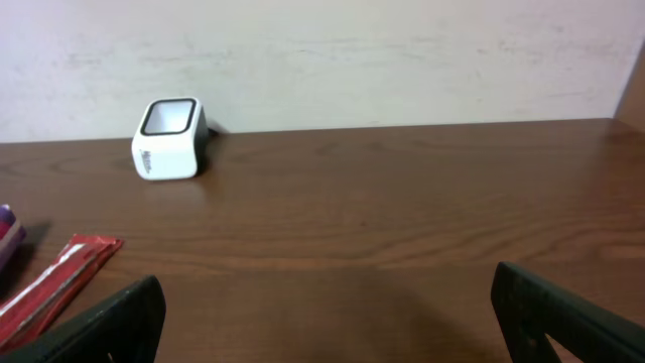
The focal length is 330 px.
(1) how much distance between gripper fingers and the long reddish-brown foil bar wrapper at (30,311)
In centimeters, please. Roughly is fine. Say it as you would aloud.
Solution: Thirty centimetres.
